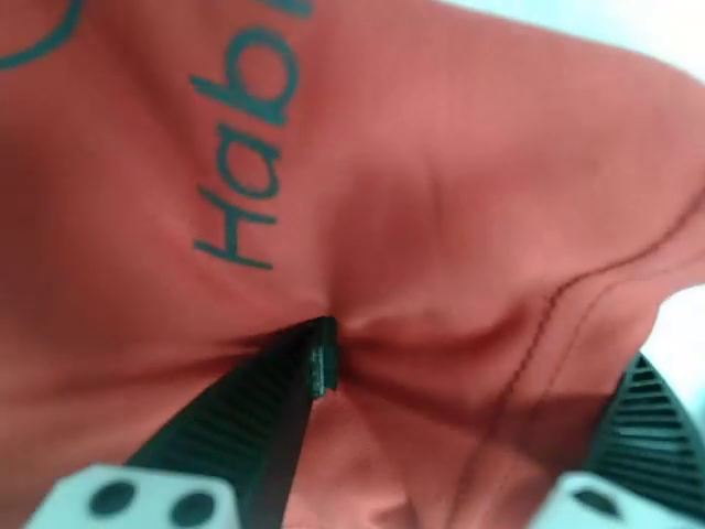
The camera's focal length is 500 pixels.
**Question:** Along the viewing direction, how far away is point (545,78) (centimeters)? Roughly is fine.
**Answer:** 9 cm

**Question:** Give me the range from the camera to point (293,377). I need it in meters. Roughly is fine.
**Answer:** 0.11 m

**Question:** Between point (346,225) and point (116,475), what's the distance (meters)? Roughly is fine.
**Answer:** 0.06 m

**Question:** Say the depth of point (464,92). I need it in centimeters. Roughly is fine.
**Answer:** 9 cm

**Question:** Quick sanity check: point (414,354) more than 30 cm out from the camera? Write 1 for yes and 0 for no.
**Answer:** 0

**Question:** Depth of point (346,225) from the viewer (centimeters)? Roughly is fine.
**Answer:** 11 cm

